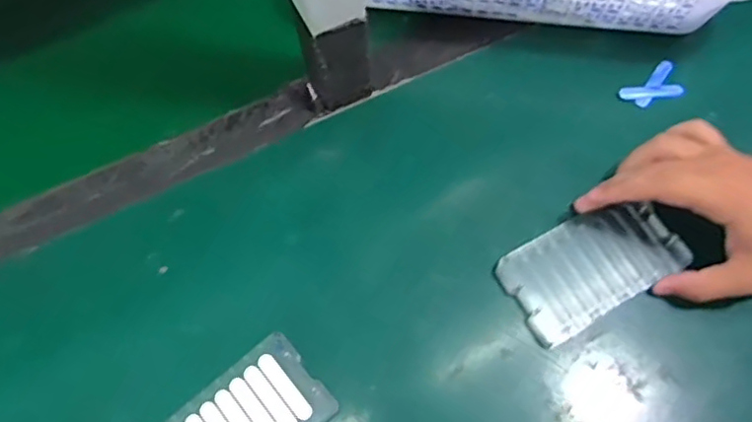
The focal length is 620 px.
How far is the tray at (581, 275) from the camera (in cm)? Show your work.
Opposite edges: (527, 326), (677, 234)
Real size ≈ 12.5 cm
Size in the image = √((677 − 527)² + (326 − 234)²) = 176 px
Depth = focal length × real size / size in the image = 620 × 12.5 / 176 = 44.0 cm
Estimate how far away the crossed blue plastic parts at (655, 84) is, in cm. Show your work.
Opposite edges: (617, 93), (673, 69)
Real size ≈ 5.0 cm
Size in the image = √((673 − 617)² + (93 − 69)²) = 61 px
Depth = focal length × real size / size in the image = 620 × 5.0 / 61 = 50.8 cm
